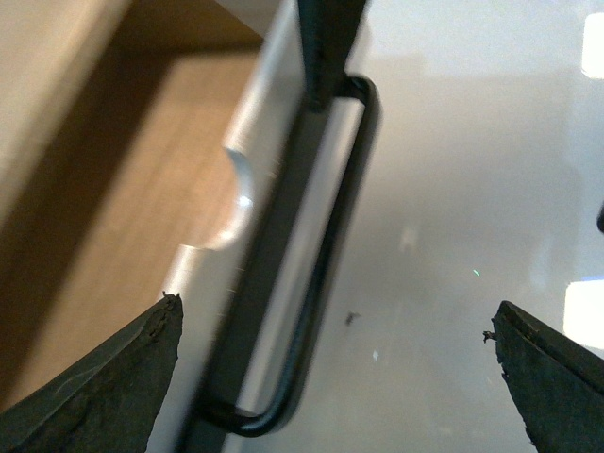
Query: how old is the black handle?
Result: can't tell from the photo
Query: The surface at (358, 81) — depth? Tell me briefly.
Result: Roughly 6.5 inches.
Query: Calculate the distance from the surface at (324, 88) to the handle at (327, 274). Tell me briefly.
Result: About 2.7 inches, straight-line.
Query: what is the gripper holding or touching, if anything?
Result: nothing that i can see
Query: Depth reading at the handle at (327, 274)? Tell me briefly.
Result: Estimated at 5.5 inches.
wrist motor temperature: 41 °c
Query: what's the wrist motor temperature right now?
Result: the wrist motor is at 41 °c.
Query: I'd like the distance from the camera to the surface at (272, 223). Tell me briefly.
Result: Approximately 6.2 inches.
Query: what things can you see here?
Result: there's a long black handle on a pale grey door or panel, a brown surface beside it, and dark gripper fingers at the edges.
